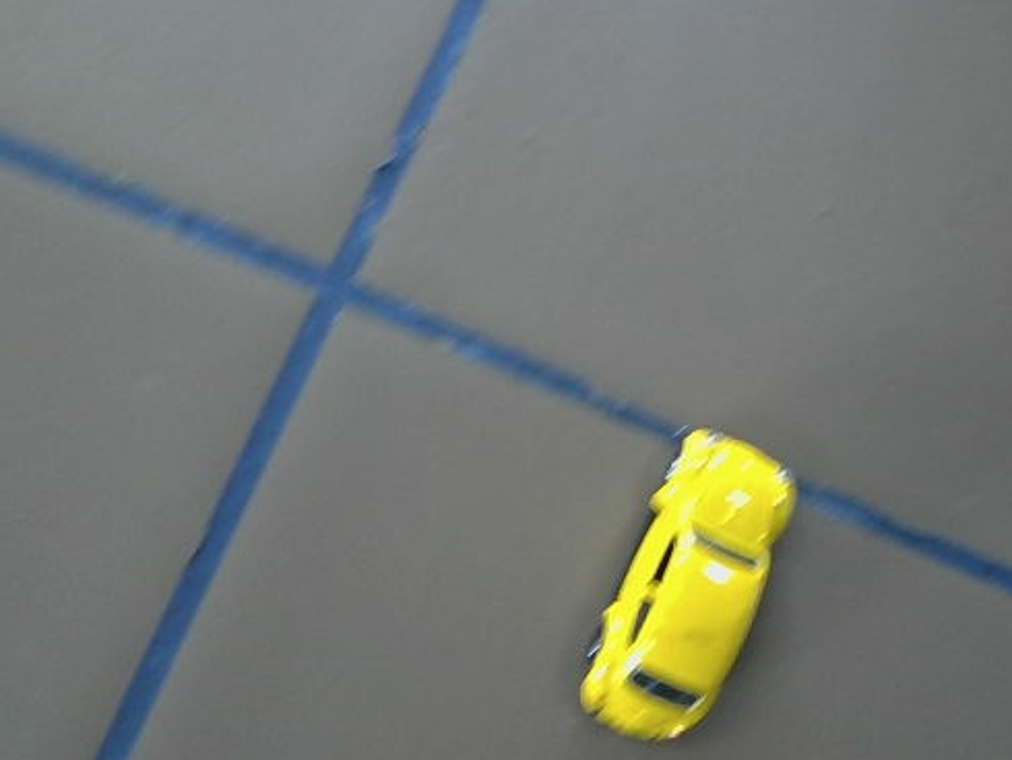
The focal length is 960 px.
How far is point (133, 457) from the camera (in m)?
0.33
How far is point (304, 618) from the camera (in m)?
0.33
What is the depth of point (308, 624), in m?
0.33
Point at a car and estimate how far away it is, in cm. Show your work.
Pixel: (663, 647)
Edge pixels: (627, 734), (751, 445)
Size in pixels = √((751 - 627)² + (734 - 445)²) = 314 px
Actual size ≈ 11.0 cm
Distance from the camera = focal length · actual size / size in pixels = 960 · 11.0 / 314 = 33.6 cm
